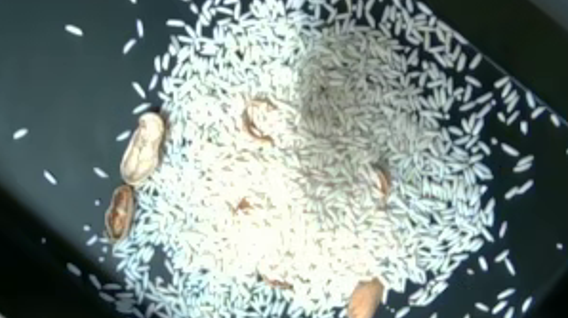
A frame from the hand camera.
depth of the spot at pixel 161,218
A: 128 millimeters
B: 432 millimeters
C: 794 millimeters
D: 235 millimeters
D
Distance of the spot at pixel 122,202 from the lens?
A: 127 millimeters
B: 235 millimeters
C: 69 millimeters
B
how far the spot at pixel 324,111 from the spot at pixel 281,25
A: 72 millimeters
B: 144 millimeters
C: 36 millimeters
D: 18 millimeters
C
